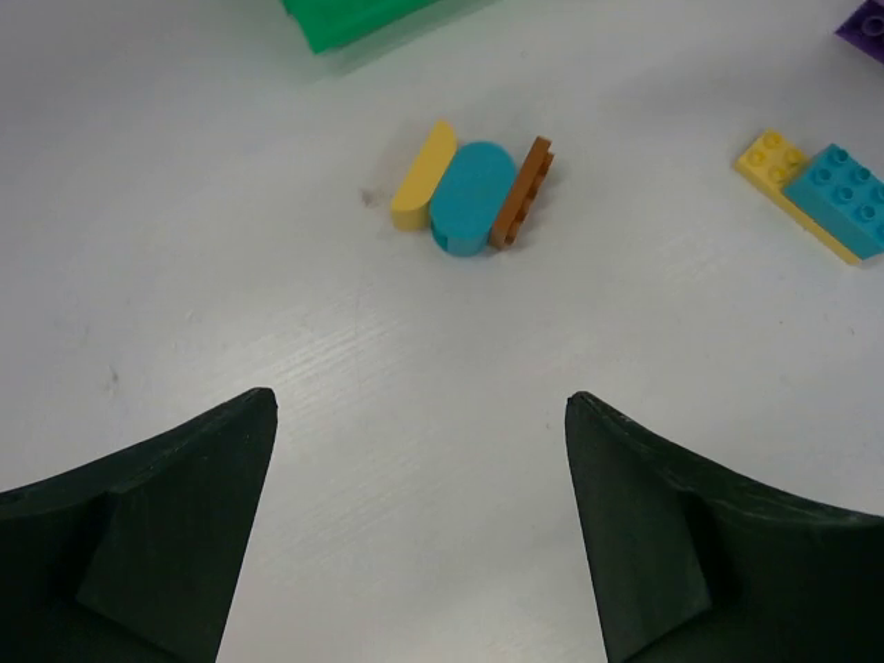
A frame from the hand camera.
the long bright green plastic tray at (333, 24) lateral displacement (cm; positive means left) ... 5.8
axial distance tip to the long bright green plastic tray at (333, 24) (cm) ... 27.1
